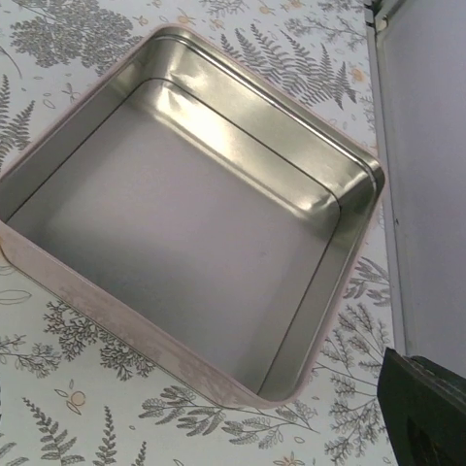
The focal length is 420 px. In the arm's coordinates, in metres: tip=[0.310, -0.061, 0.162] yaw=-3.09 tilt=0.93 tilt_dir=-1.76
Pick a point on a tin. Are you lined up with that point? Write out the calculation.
Tin: pixel (67, 156)
Spot straight below the gripper: (115, 413)
Gap right in the picture ~ -0.046 m
Gap up in the picture ~ 0.154 m
Picture right, in the arm's axes = (cos(yaw), sin(yaw)) = (cos(-3.09), sin(-3.09)) = (-0.999, -0.052)
Picture up, in the arm's axes = (-sin(yaw), cos(yaw)) = (0.052, -0.999)
Move = gap right * picture right + gap up * picture up = -0.046 * (-0.999, -0.052) + 0.154 * (0.052, -0.999) = (0.054, -0.151) m
Target = tip + move = (0.310, -0.061) + (0.054, -0.151) = (0.364, -0.212) m
Distance to move = sqrt(0.054**2 + (-0.151)**2) = 0.160 m
Lined up (within 0.02 m)? 0.160 >= 0.02, so no
